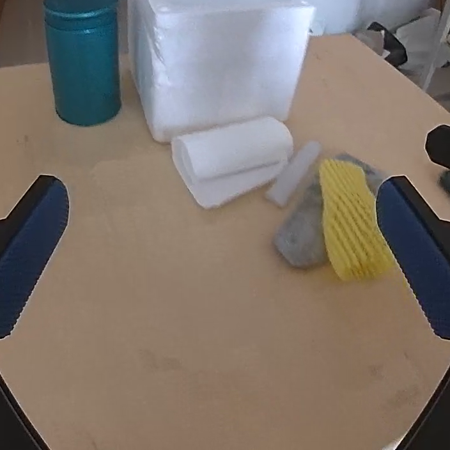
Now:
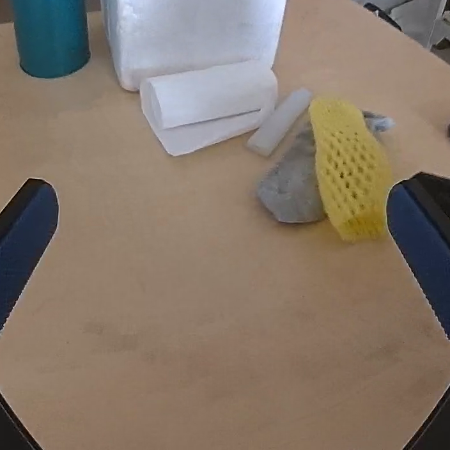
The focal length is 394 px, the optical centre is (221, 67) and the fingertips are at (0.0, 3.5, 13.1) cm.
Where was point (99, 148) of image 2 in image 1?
[137, 198]
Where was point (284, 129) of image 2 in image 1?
[297, 180]
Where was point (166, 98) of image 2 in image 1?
[196, 154]
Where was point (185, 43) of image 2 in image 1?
[211, 104]
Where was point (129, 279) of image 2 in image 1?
[167, 313]
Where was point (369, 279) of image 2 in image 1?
[365, 312]
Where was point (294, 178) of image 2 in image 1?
[305, 227]
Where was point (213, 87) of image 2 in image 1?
[236, 144]
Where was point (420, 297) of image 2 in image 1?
[410, 304]
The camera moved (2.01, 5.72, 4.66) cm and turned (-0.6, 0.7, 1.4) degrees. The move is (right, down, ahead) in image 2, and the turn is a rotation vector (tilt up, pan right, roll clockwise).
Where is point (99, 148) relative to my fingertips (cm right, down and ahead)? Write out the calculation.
Match in image 1: (137, 198)
Lens distortion: too large to triangulate
Estimated depth ≈ 31.7 cm
Right of the camera ≈ -10.3 cm
Down from the camera ≈ 6.9 cm
From the fingertips = (right, down, depth) − fingertips = (-10.3, 6.9, 31.7) − (0.0, 3.5, 13.1) = (-10.3, 3.4, 18.6) cm
If I closed now, would that point be between the fingertips? no
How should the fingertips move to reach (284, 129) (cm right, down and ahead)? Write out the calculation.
Match in image 1: (297, 180)
Lens distortion: too large to triangulate
Estimated depth ≈ 34.9 cm
Right of the camera ≈ 5.7 cm
Down from the camera ≈ 5.6 cm
From the fingertips = (right, down, depth) − fingertips = (5.7, 5.6, 34.9) − (0.0, 3.5, 13.1) = (5.7, 2.1, 21.8) cm
If I closed now, would that point be between the fingertips? no
